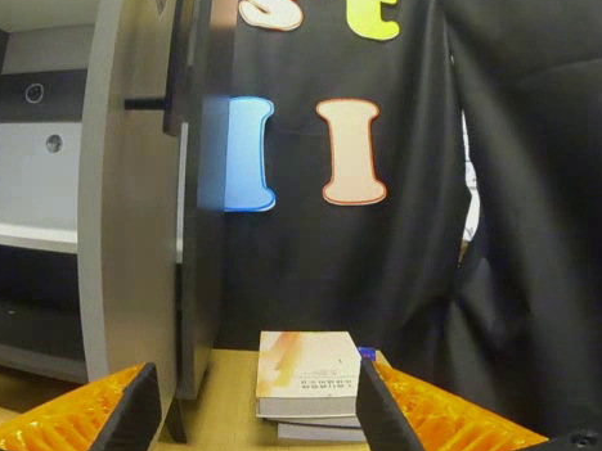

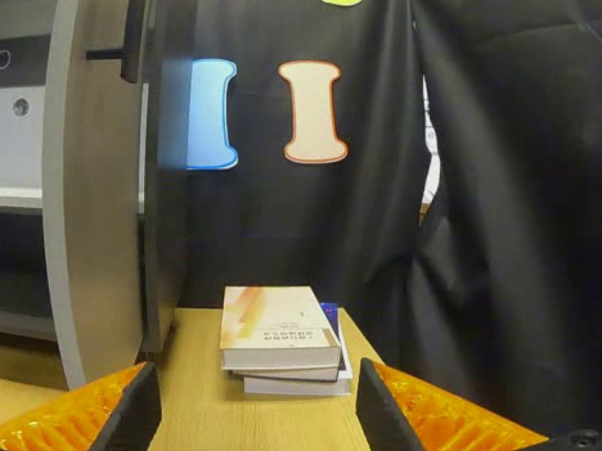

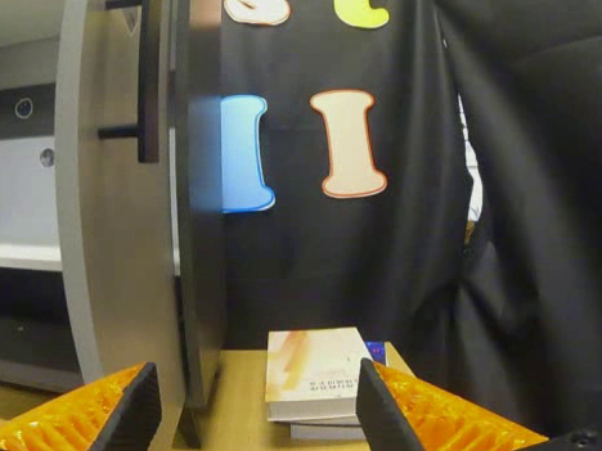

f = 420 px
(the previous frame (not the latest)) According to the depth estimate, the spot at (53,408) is ninety-eight millimetres from the camera.
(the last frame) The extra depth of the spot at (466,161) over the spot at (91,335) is seven hundred ninety-three millimetres.
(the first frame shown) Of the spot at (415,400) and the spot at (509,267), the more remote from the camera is the spot at (509,267).
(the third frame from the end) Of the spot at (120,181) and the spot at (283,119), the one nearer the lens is the spot at (120,181).
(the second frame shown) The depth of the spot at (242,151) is nine hundred fifteen millimetres.
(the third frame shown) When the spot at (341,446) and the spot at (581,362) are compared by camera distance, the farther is the spot at (581,362).
